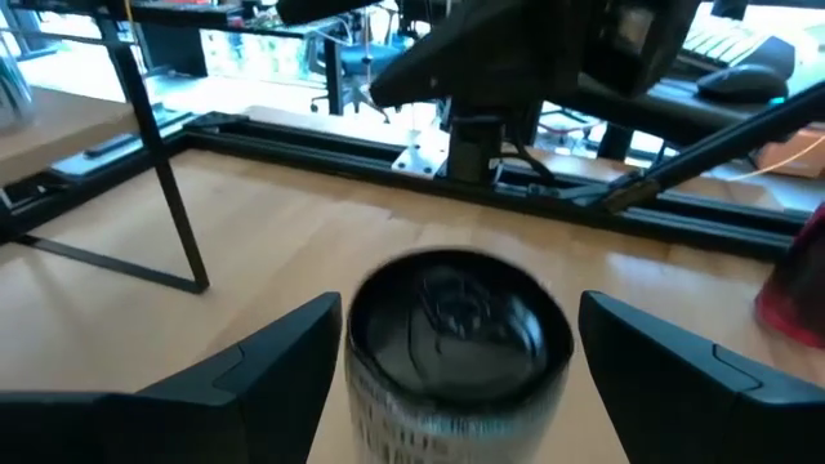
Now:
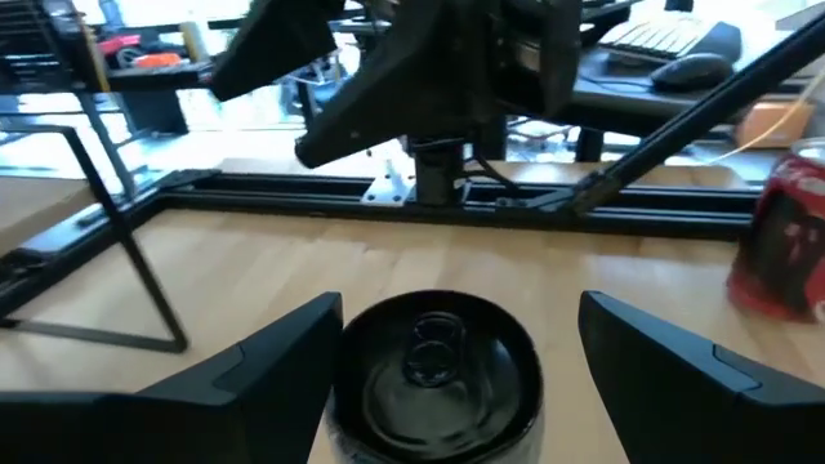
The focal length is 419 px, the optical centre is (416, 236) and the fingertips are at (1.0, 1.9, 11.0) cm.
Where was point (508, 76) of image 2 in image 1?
[600, 50]
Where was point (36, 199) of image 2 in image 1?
[84, 115]
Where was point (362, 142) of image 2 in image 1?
[429, 93]
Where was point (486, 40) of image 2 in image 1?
[593, 3]
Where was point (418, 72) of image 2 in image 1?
[513, 27]
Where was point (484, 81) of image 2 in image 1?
[576, 50]
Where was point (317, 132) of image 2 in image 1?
[400, 70]
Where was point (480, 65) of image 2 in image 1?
[580, 30]
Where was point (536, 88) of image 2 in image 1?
[632, 66]
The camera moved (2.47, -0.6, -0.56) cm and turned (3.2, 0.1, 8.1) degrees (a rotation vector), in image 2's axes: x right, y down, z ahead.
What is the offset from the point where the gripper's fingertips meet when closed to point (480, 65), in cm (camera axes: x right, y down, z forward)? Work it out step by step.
In image 1: (580, 30)
Lens distortion: small
With the camera's turn undone = (580, 30) rotated by (-3.2, -0.1, -8.1) degrees = (547, 38)
Shift in x = 547 − 480 = 67 px
Pixels from centre = 547 − 416 = 131 px
Depth = (focal length × move right − pixels from centre × move ahead) / shift = (419 × 2.47 − 131 × (-0.56)) / 67 = (1034.93 − (-73.36)) / 67 = 1108.29 / 67 = 16.5 cm
Right of the camera = (x − centre x) × depth / focal length = (480 − 416) × 16.5 / 419 = 2.5 cm
Down from the camera = (y − centre y) × depth / focal length = (65 − 236) × 16.5 / 419 = -6.7 cm
From the fingertips = (right, down, depth) − fingertips = (2.5, -6.7, 16.5) − (1.0, 1.9, 11.0) = (1.5, -8.6, 5.5) cm
Is that point where the fingertips would close? no
